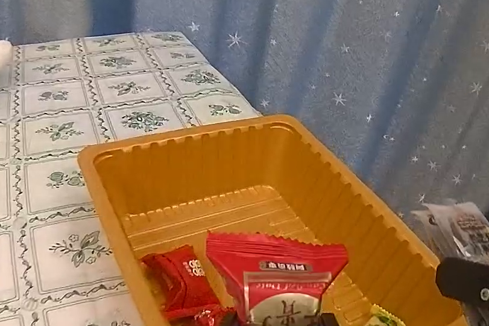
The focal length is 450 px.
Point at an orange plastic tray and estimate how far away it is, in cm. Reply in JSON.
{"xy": [198, 145], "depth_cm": 38.7}
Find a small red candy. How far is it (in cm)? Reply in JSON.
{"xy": [181, 275], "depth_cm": 31.3}
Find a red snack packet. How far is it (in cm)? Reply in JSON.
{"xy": [279, 278], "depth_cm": 13.9}
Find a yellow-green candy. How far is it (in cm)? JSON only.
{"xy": [383, 323], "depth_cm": 33.3}
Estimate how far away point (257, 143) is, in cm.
42.3
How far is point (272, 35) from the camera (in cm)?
81.6
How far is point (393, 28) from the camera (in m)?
0.783
